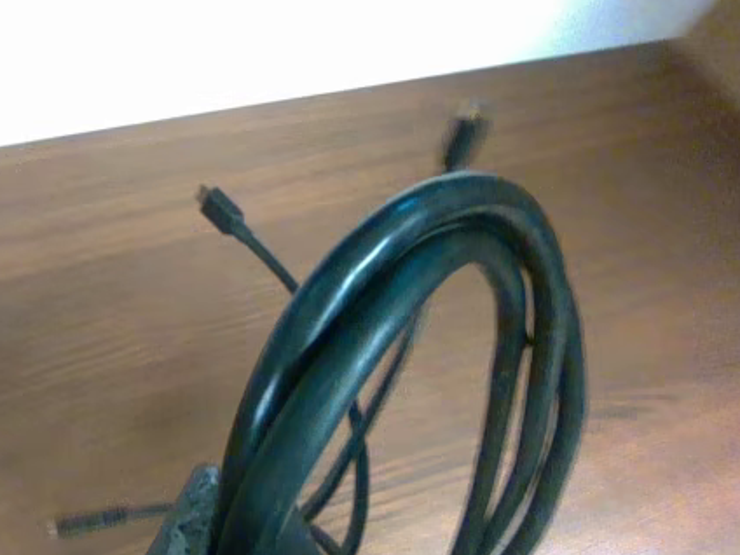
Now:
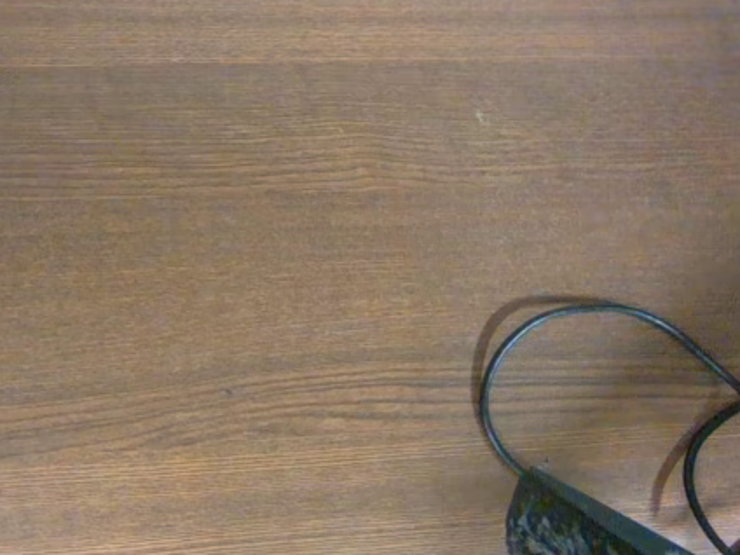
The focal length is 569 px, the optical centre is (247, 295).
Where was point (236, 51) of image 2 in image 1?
[10, 266]
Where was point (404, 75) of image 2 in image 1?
[165, 254]
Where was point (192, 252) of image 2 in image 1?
out of view
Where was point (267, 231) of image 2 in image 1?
[59, 422]
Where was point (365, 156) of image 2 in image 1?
[142, 331]
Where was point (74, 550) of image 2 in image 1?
out of view
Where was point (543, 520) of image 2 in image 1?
on the gripper
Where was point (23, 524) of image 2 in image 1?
out of view
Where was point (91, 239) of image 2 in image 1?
out of view
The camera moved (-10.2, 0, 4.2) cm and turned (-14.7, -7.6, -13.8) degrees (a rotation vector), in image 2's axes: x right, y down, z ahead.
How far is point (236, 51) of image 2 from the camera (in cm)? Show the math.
Match in image 1: (10, 266)
Lens distortion: small
With the camera's turn undone = (10, 266) rotated by (14.7, 7.6, 13.8) degrees = (114, 71)
Parallax in x = 114 - 236 = -122 px
Pixels from centre = 114 - 247 = -133 px
Depth = (focal length * move right - pixels from centre * move ahead) / parallax = (569 * (-10.2) - (-133) * 4.2) / (-122) = (-5803.8 - (-558.6)) / (-122) = -5245.2 / (-122) = 43.0 cm
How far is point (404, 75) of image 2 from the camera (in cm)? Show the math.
Match in image 1: (165, 254)
Lens distortion: small
With the camera's turn undone = (165, 254) rotated by (14.7, 7.6, 13.8) degrees = (269, 93)
Parallax in x = 269 - 404 = -135 px
Pixels from centre = 269 - 247 = 22 px
Depth = (focal length * move right - pixels from centre * move ahead) / parallax = (569 * (-10.2) - 22 * 4.2) / (-135) = (-5803.8 - 92.4) / (-135) = -5896.2 / (-135) = 43.7 cm
